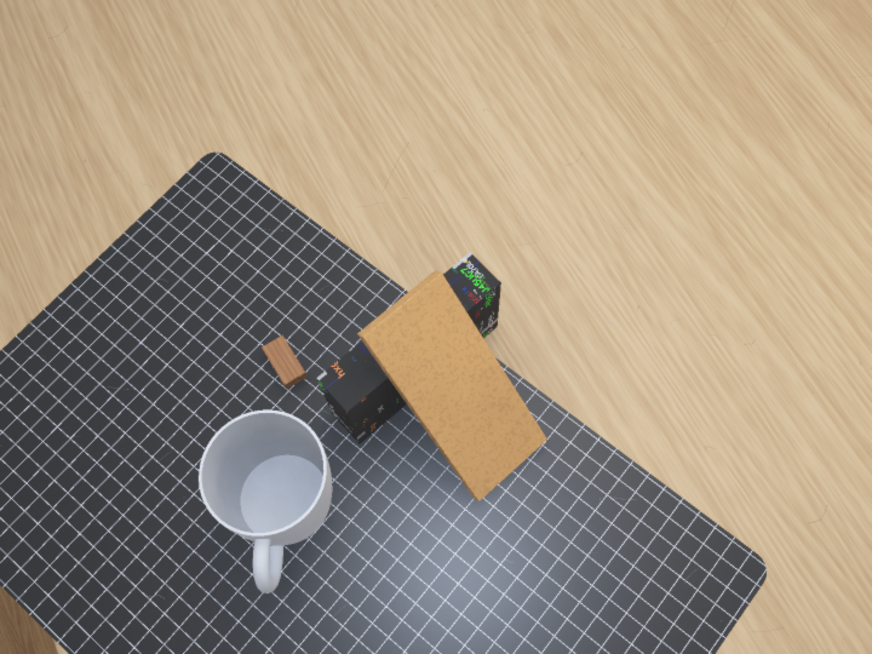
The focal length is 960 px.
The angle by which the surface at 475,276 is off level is 0 degrees.
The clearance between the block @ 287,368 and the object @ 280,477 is 4.6 centimetres.
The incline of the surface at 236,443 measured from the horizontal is 86 degrees.
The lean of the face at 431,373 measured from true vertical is 46 degrees.
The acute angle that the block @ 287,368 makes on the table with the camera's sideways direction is 58 degrees.
